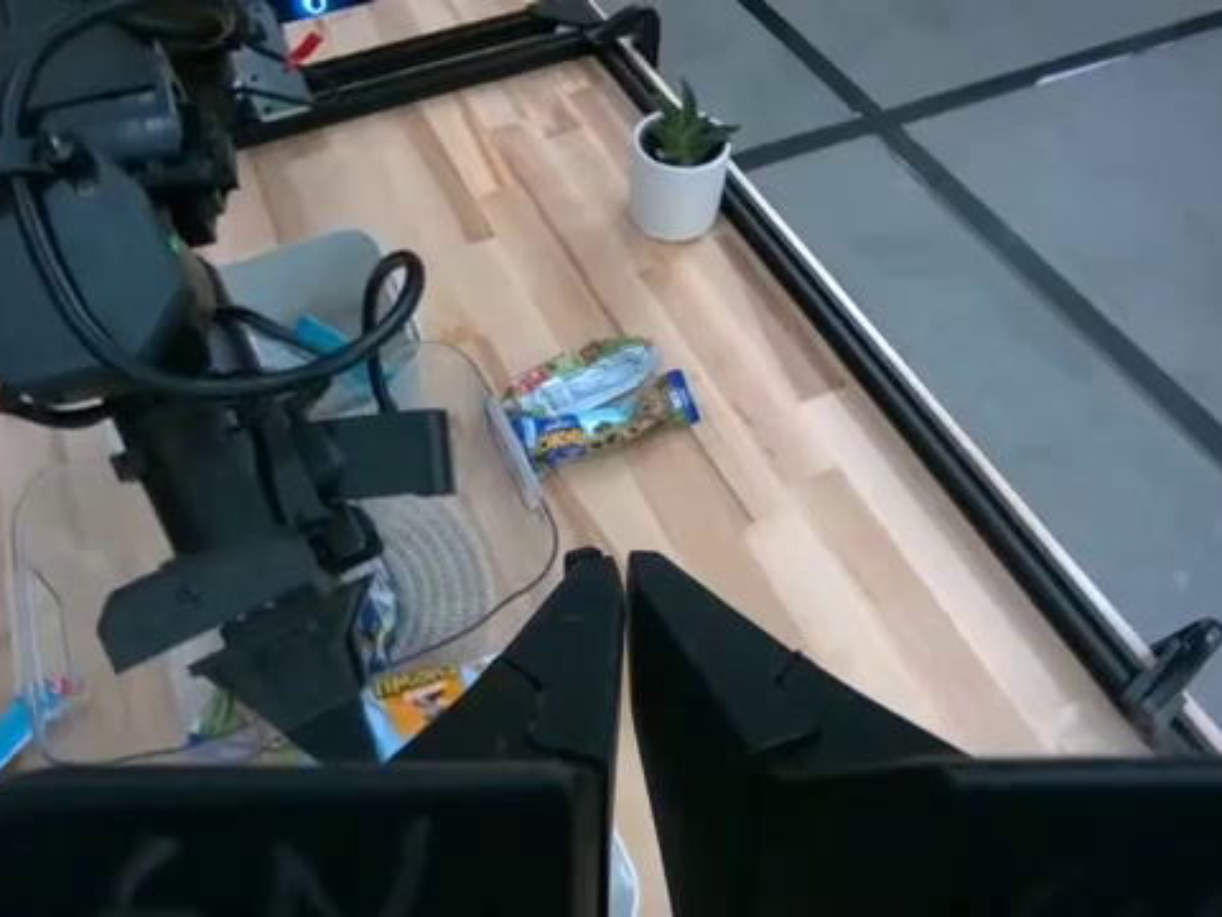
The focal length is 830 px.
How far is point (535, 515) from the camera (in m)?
0.544
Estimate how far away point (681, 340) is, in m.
0.624
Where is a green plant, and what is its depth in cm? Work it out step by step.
Pixel: (691, 138)
Opposite edges: (663, 114), (713, 157)
Size in pixels = sqrt((713 - 663)^2 + (157 - 114)^2) = 66 px
Real size ≈ 5.1 cm
Depth = focal length * real size / size in pixels = 830 * 5.1 / 66 = 64.1 cm
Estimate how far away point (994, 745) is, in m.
0.459
